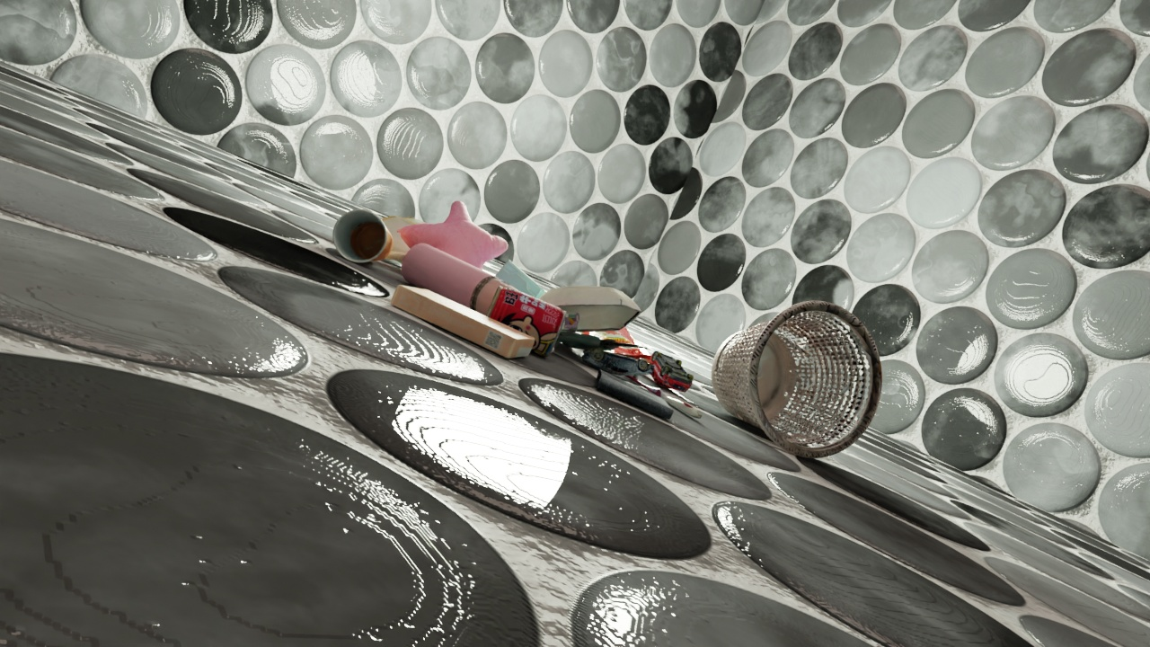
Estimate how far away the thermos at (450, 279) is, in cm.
119.8
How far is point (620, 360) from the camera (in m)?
1.164
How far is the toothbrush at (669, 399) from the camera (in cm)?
116.5
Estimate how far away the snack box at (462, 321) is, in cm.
97.1
